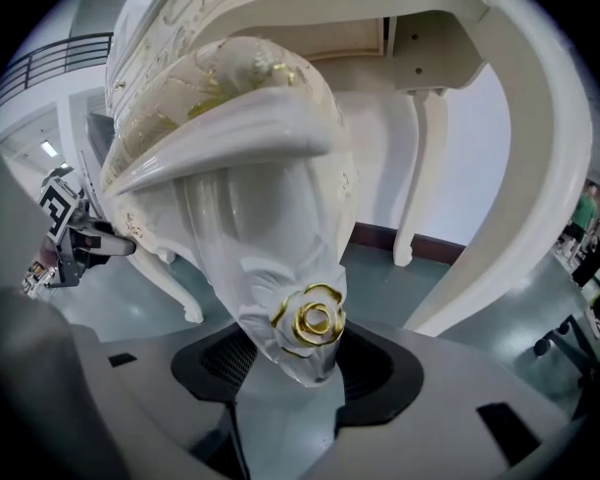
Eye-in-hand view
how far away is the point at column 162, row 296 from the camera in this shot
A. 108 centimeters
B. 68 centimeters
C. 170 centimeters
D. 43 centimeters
D
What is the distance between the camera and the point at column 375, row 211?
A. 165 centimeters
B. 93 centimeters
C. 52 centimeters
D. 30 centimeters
C
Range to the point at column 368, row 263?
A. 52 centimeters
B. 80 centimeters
A
